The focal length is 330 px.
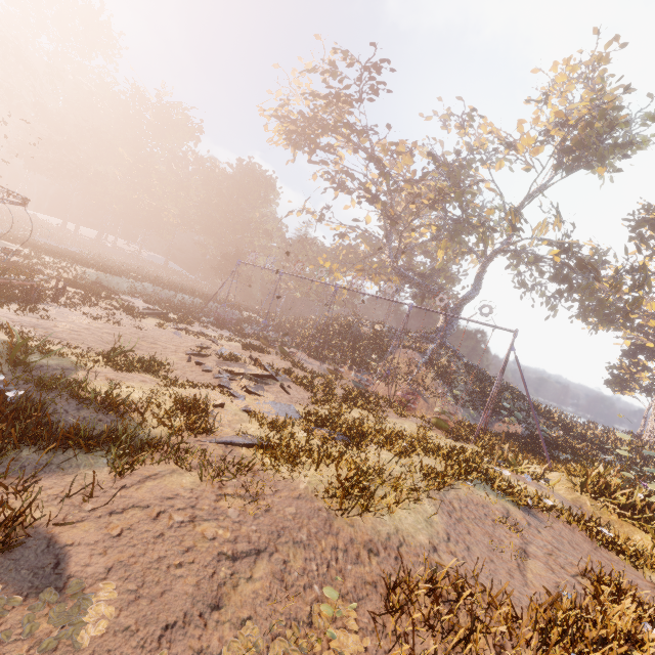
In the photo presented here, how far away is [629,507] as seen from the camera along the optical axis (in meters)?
10.8

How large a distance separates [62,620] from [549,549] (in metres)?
8.83

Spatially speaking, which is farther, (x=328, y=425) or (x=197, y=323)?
(x=197, y=323)

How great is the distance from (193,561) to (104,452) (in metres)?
2.69

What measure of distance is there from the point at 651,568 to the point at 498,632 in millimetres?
6264

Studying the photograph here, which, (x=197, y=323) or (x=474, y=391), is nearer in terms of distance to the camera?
(x=197, y=323)

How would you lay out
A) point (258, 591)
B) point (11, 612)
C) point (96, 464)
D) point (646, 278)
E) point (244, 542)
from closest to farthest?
1. point (11, 612)
2. point (258, 591)
3. point (244, 542)
4. point (96, 464)
5. point (646, 278)

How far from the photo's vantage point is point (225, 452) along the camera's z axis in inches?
270

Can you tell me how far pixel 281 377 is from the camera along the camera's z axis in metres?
16.4

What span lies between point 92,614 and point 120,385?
20.5 ft

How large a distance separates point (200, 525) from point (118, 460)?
163cm

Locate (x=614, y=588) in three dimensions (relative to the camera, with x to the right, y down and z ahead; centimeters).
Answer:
(553, 503, 630)

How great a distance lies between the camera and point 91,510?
4215mm

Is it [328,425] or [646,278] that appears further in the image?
[646,278]

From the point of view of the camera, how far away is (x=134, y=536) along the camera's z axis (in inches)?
160

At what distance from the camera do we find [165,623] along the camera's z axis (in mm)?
3232

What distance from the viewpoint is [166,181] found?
69.7 meters

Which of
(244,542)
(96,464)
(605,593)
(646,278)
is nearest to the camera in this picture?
(244,542)

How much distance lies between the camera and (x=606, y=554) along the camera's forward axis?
8.02 meters

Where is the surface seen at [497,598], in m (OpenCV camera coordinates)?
(2.75, 4.36, 5.28)

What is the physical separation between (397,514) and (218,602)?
387cm

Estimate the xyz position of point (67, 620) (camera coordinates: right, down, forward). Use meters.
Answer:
(-2.33, 2.62, 2.93)

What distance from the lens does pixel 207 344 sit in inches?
734
